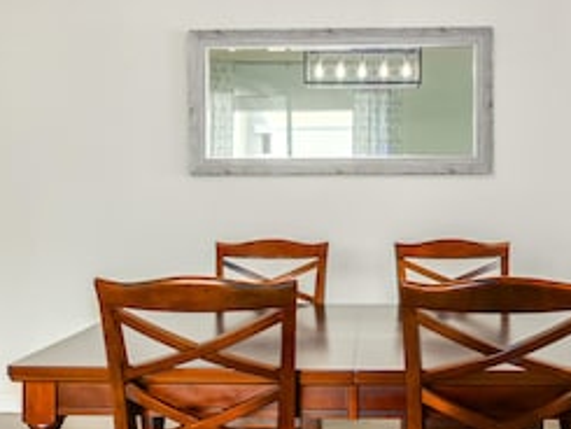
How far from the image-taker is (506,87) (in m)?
3.54

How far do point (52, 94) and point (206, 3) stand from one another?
912 mm

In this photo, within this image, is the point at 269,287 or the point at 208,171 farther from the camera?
the point at 208,171

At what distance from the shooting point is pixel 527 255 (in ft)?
11.6

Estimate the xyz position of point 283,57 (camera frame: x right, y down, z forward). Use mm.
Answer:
(-3, -792, 3687)

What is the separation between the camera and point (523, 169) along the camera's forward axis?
3.54 metres

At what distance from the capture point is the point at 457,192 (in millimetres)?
3591

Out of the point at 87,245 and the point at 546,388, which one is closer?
the point at 546,388

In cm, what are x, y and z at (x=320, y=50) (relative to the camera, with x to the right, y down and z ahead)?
(18, -82, 365)

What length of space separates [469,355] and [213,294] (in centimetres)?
65

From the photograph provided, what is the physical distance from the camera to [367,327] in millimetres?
2186

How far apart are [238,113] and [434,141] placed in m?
0.99

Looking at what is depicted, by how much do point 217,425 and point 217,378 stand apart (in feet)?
0.32

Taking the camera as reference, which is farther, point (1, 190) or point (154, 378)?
point (1, 190)

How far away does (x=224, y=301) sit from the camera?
152cm

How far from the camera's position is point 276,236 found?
12.2ft

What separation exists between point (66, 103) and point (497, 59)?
7.17 ft

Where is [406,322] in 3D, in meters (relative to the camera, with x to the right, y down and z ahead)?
(0.25, 0.22, 1.50)

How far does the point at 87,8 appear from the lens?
3807mm

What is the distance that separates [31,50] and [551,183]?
271 cm

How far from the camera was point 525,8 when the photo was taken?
3522 millimetres
